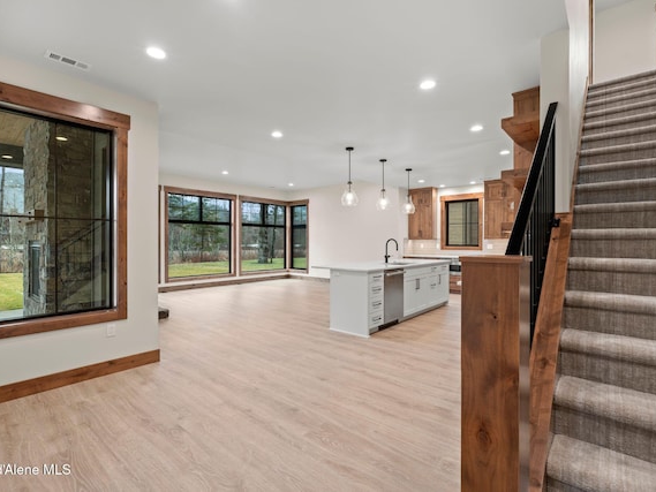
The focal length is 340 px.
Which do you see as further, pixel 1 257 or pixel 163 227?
pixel 163 227

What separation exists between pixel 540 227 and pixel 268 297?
600 cm

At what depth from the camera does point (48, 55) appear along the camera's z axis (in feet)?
8.64

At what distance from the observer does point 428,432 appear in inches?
87.9

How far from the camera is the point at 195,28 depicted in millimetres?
2334

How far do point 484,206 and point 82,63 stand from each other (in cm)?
831

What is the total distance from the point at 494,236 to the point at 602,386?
24.1 feet

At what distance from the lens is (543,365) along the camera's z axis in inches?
65.1

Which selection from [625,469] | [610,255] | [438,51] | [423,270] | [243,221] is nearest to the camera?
[625,469]

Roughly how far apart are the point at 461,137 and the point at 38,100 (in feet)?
16.1

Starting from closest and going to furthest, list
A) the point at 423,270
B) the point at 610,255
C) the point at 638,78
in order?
the point at 610,255 → the point at 638,78 → the point at 423,270

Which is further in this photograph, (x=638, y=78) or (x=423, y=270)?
(x=423, y=270)

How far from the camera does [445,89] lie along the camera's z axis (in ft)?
11.0

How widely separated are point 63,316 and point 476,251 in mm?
8690

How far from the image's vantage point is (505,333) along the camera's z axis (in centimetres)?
109

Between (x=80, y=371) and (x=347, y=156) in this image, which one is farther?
(x=347, y=156)

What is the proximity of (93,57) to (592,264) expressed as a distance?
391cm

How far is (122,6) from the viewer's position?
209 centimetres

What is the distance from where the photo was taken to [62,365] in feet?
9.59

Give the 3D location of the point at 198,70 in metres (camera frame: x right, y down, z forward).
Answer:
(-1.14, -1.54, 2.93)

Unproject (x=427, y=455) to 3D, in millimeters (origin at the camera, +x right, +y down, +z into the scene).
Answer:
(582, 1236, 1999)

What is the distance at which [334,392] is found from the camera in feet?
9.24

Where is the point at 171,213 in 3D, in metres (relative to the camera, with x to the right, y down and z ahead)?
(-3.89, -0.80, 8.26)
